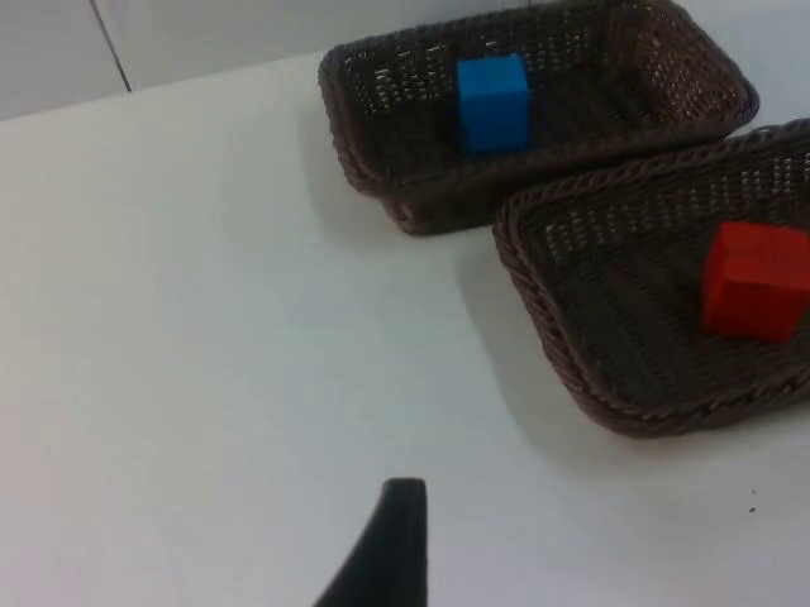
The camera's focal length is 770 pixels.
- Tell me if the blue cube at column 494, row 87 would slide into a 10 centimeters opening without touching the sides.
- Yes.
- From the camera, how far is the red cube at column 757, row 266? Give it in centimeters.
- 44.4 centimeters.
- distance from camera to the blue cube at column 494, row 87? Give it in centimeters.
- 56.6 centimeters.
